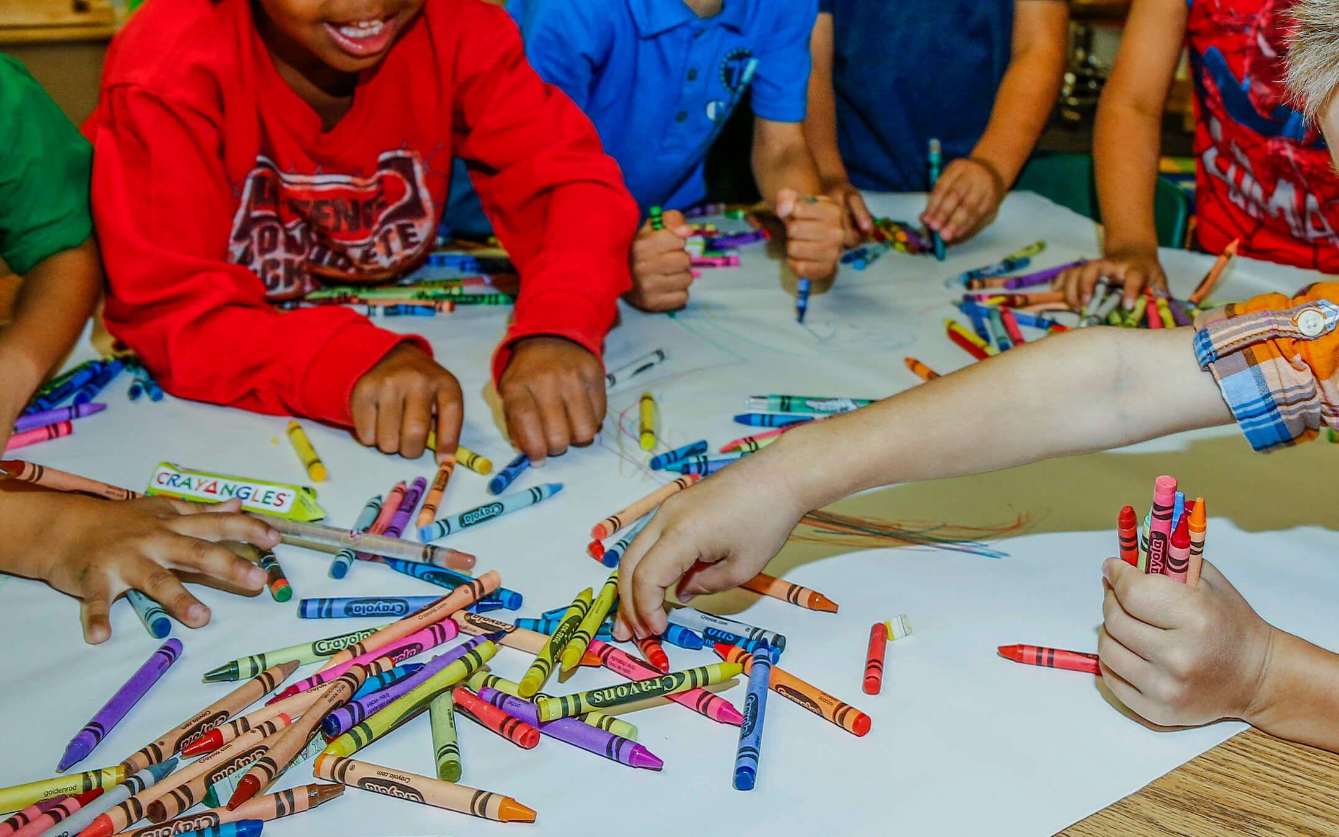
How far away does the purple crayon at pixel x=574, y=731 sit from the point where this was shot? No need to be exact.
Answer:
The camera sees the purple crayon at pixel x=574, y=731 at a depth of 668 mm.
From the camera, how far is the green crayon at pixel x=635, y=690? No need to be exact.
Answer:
The camera sees the green crayon at pixel x=635, y=690 at a depth of 683 mm.
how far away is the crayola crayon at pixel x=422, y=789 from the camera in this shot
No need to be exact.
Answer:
The camera sees the crayola crayon at pixel x=422, y=789 at a depth of 635 mm.
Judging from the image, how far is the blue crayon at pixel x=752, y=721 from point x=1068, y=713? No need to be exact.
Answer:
The blue crayon at pixel x=752, y=721 and point x=1068, y=713 sit about 135 mm from each other.
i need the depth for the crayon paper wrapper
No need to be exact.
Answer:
The estimated depth of the crayon paper wrapper from the camera is 837 mm.
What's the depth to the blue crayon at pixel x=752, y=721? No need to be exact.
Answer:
Looking through the camera, the blue crayon at pixel x=752, y=721 is about 666 mm away.
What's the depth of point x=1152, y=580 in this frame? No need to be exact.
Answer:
The camera sees point x=1152, y=580 at a depth of 649 mm.
